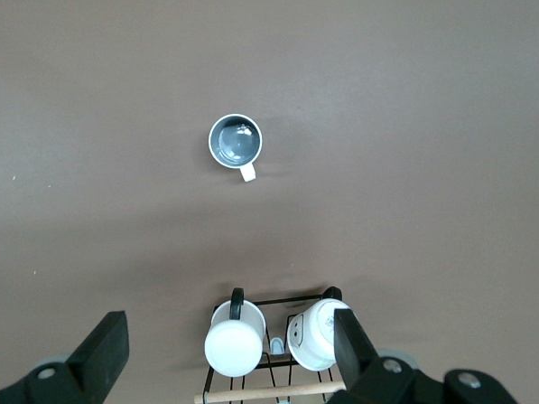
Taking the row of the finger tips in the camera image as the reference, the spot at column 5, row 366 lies below it.
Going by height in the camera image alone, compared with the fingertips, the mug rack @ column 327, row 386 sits lower.
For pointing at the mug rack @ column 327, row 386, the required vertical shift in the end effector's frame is down.
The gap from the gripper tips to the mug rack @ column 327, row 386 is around 0.43 meters.
